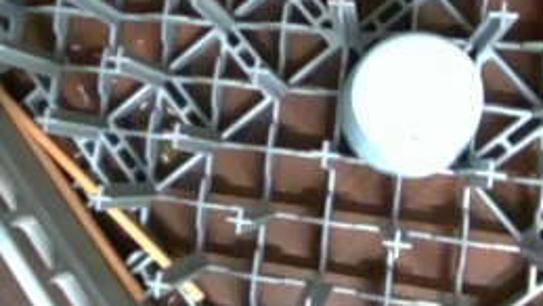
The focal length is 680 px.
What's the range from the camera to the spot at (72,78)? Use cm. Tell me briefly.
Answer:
I'd say 44 cm.
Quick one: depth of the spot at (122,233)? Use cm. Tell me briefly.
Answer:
The camera is 43 cm from the spot at (122,233).
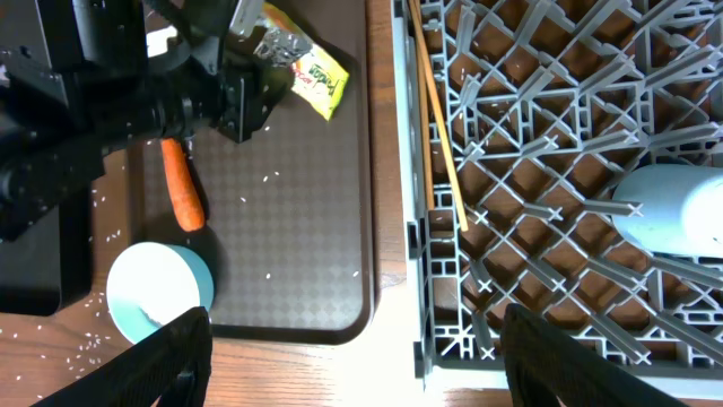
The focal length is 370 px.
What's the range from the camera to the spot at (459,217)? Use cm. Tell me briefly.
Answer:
I'd say 35 cm.
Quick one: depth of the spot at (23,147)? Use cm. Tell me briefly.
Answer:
The camera is 20 cm from the spot at (23,147).
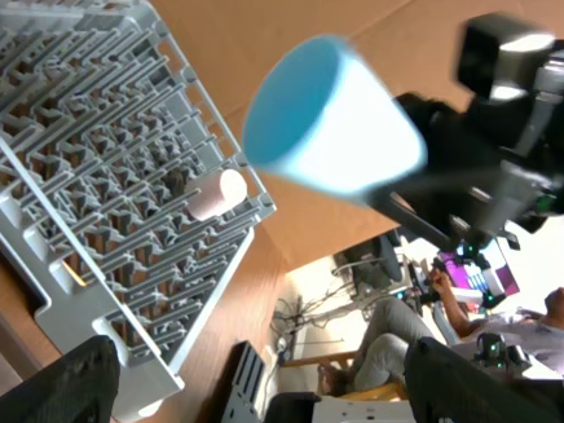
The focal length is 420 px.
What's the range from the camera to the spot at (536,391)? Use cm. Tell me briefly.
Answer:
I'd say 44 cm.
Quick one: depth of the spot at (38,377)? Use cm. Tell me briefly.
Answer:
The camera is 7 cm from the spot at (38,377).
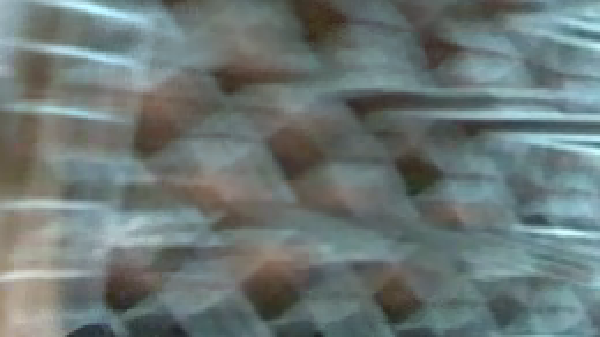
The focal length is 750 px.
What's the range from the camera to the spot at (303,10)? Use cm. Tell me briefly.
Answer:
I'd say 30 cm.
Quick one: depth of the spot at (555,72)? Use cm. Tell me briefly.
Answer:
The camera is 33 cm from the spot at (555,72).
